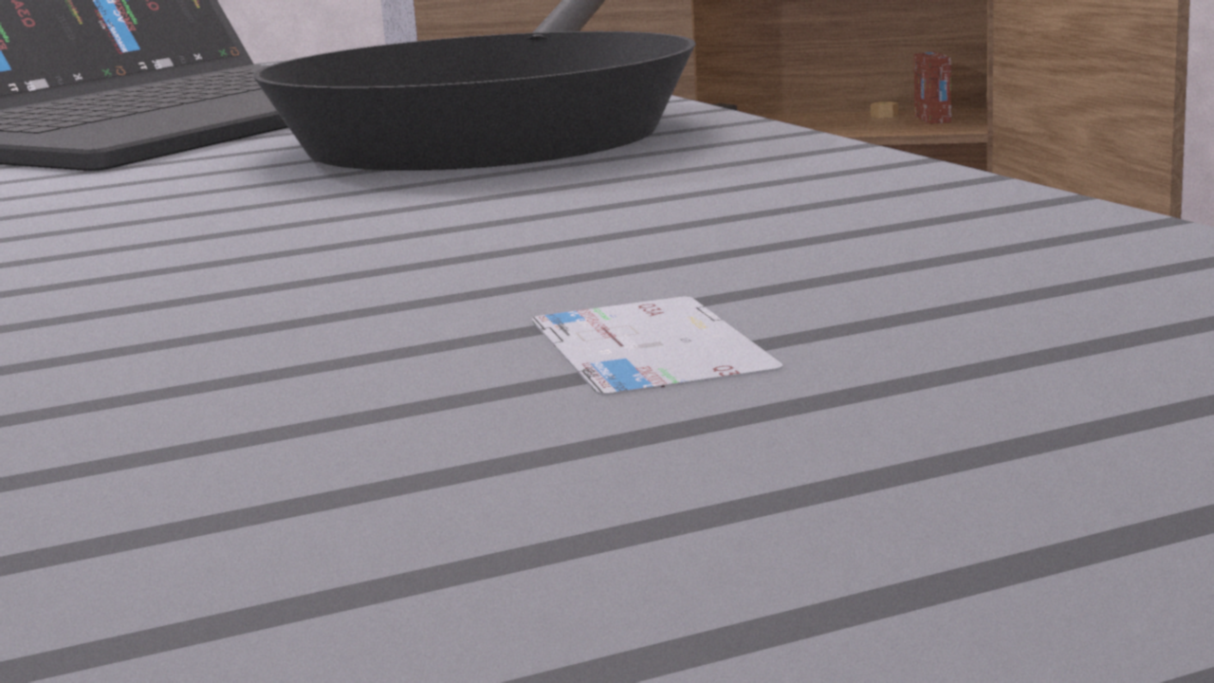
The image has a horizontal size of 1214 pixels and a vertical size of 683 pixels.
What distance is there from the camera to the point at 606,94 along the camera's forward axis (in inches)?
30.73

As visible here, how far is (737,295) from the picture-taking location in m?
0.52

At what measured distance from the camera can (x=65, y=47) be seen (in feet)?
3.62

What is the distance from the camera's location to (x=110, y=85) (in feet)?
3.66

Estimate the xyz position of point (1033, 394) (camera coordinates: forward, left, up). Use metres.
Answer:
(0.408, -0.110, -0.014)

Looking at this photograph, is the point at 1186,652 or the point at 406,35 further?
the point at 406,35

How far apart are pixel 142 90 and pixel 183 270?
529 millimetres

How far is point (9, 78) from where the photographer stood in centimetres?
105.7

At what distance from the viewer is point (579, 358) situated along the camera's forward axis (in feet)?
1.51

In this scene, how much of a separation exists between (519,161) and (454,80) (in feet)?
0.66

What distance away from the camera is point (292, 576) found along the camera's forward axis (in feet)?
1.07

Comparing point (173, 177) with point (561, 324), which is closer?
point (561, 324)

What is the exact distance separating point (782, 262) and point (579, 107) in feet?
0.81

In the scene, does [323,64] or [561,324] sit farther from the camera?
[323,64]

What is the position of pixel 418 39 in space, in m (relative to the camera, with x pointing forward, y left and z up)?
(2.065, 0.246, 0.395)

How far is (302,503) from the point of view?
36.7 centimetres

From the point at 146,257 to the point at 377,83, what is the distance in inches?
13.34

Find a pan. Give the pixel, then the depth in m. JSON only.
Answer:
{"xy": [480, 108], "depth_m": 0.758}
